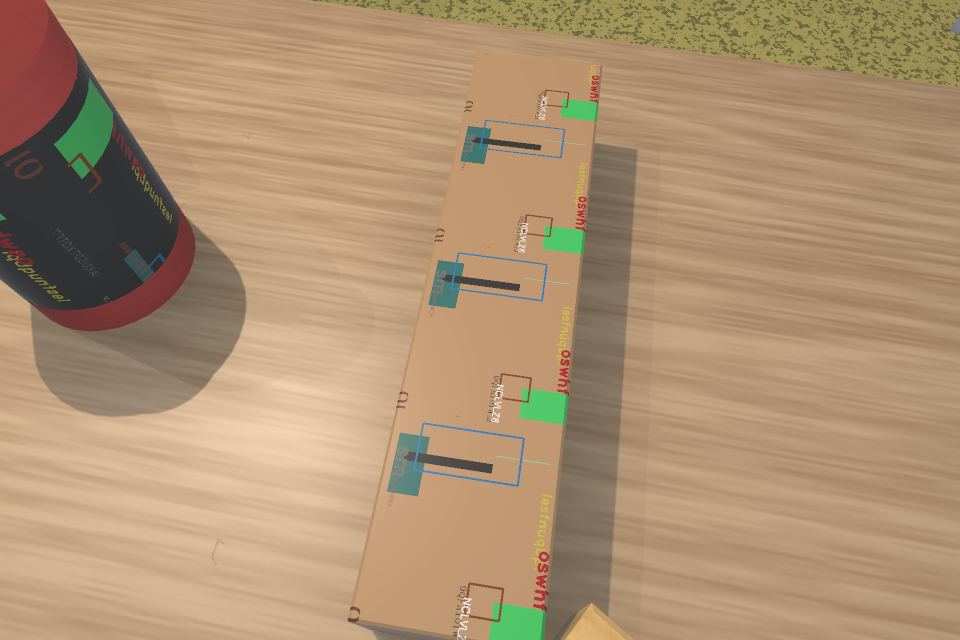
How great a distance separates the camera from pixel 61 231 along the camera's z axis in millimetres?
185

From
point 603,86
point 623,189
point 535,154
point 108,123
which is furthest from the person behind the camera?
point 603,86

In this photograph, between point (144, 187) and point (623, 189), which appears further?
point (623, 189)

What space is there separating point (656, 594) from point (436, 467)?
3.01 inches

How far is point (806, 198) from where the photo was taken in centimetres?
25.4

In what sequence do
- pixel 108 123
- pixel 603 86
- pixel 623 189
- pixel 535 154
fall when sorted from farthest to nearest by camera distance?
pixel 603 86
pixel 623 189
pixel 535 154
pixel 108 123

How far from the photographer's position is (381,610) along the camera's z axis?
0.152m

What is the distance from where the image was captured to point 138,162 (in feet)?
0.668

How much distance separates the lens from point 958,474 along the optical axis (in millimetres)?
205

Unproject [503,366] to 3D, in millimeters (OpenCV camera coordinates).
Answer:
(6, 13, 180)

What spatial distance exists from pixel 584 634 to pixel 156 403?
0.498ft

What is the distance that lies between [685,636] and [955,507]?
0.093 metres

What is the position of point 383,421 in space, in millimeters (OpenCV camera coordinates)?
(-31, 32, 213)

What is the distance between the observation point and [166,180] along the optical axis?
10.19 inches

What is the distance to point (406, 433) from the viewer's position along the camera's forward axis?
6.73 inches

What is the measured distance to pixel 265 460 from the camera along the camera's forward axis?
20.7cm

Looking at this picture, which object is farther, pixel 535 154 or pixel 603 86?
pixel 603 86

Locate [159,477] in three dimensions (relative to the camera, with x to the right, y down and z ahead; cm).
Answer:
(-9.8, 4.8, 20.5)

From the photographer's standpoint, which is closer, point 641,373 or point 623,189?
point 641,373

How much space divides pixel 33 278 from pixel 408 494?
132 mm

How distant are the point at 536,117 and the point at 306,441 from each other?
129 mm

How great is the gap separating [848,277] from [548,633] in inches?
6.33

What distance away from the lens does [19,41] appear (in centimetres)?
15.4
